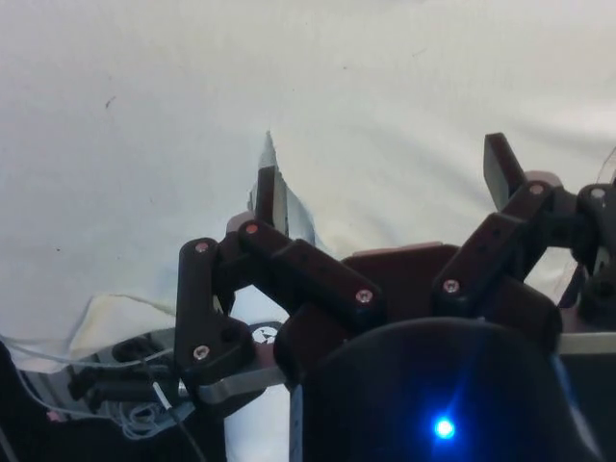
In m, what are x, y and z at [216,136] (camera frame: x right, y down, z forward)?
(-0.097, -0.109, 0.609)

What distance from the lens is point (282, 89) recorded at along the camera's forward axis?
58.1 cm

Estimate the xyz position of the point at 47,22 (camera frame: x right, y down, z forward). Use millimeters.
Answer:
(-223, -187, 503)

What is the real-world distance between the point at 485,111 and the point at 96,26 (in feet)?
1.305

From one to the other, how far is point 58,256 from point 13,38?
0.272 m

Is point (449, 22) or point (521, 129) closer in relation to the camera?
point (449, 22)

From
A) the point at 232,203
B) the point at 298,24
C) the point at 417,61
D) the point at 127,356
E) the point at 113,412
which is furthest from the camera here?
the point at 113,412

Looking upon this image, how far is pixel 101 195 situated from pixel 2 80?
15.4cm

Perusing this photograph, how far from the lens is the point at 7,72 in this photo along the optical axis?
53.0 cm

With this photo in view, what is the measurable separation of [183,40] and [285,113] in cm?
12.3

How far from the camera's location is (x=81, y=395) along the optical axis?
0.894 meters

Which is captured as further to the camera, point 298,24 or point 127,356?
point 127,356

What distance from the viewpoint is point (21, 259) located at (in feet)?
2.271

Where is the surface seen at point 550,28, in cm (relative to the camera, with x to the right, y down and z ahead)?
(23.5, -20.9, 57.8)

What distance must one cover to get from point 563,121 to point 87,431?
85.5 cm

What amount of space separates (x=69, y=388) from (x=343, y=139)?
1.877ft

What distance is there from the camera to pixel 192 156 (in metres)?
0.623

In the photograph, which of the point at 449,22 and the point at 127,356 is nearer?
the point at 449,22

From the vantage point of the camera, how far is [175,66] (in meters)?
0.549

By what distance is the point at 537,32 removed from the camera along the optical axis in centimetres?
57.9

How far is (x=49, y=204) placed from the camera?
0.641 meters

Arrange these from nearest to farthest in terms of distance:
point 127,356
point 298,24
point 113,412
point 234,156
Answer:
point 298,24, point 234,156, point 127,356, point 113,412

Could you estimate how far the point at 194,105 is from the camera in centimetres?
58.1
